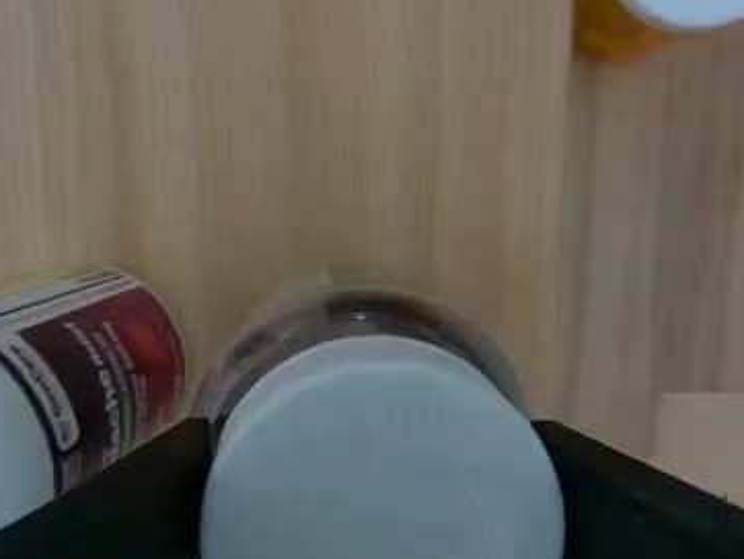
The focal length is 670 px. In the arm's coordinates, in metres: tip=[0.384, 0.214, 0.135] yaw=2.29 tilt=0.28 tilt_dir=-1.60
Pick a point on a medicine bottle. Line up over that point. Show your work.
Medicine bottle: pixel (379, 520)
Spot straight below the gripper: (383, 455)
Error right in the picture ≈ 0.003 m
Error up in the picture ≈ 0.000 m
Picture right, in the arm's axes = (cos(yaw), sin(yaw)) = (cos(2.29), sin(2.29)) = (-0.659, 0.752)
Picture up, in the arm's axes = (-sin(yaw), cos(yaw)) = (-0.752, -0.659)
Move = error right · picture right + error up · picture up = 0.003 · (-0.659, 0.752) + 0.000 · (-0.752, -0.659) = (-0.002, 0.002) m
Goal = tip + move = (0.384, 0.214) + (-0.002, 0.002) = (0.382, 0.216) m
Length of the move = √((-0.002)² + 0.002²) = 0.003 m
Lined up before moving (within 0.02 m)? 0.003 < 0.02, so yes
